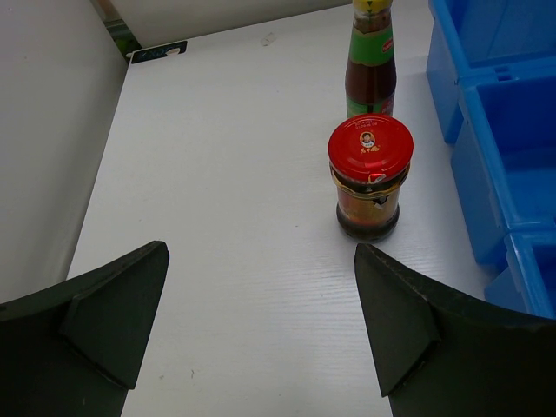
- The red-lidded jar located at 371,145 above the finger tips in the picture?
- Yep.
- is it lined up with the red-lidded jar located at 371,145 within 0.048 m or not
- Nope.
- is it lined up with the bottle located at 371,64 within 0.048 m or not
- Nope.
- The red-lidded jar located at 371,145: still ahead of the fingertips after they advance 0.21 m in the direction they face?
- Nope.
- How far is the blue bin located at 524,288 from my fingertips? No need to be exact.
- The blue bin located at 524,288 is 19 cm away.
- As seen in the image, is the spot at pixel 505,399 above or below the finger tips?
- In the image, the spot at pixel 505,399 is below the finger tips.
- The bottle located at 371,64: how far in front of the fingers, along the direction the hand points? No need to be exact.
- About 23 cm along the axis.
